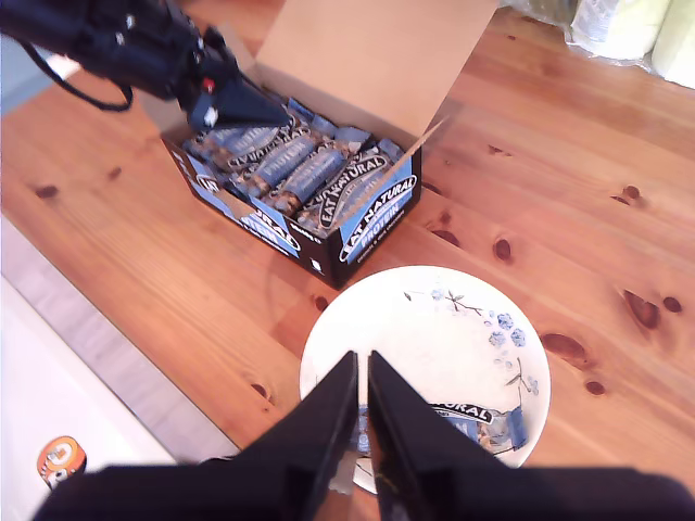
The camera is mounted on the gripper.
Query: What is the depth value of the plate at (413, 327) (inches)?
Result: 17.4
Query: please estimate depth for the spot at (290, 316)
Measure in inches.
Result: 18.6
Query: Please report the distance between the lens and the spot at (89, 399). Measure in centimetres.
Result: 43.4
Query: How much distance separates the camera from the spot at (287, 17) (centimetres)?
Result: 54.8
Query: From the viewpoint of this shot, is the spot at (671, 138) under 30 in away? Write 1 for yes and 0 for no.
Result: 1
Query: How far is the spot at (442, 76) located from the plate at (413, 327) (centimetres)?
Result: 23.5
